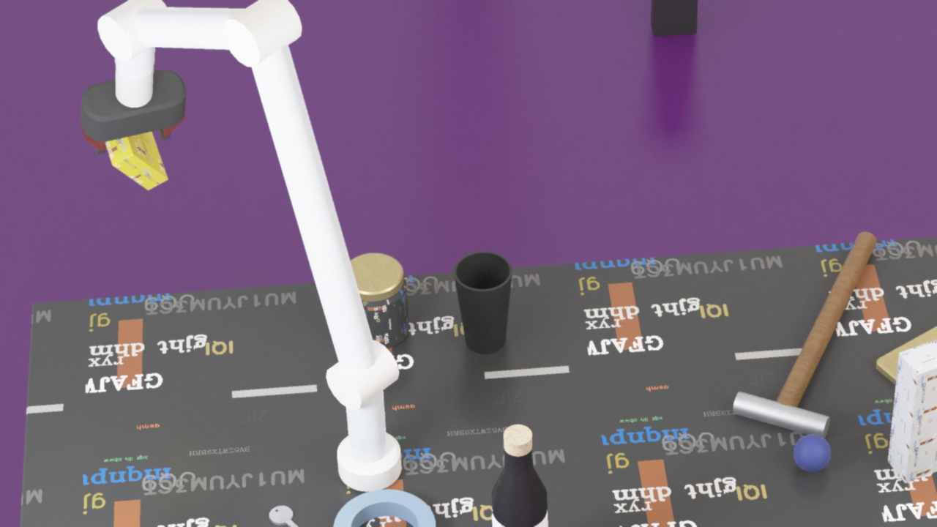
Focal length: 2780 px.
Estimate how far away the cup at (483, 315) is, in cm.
340.7
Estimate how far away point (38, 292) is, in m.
4.57
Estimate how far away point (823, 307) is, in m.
3.37
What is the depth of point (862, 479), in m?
3.19
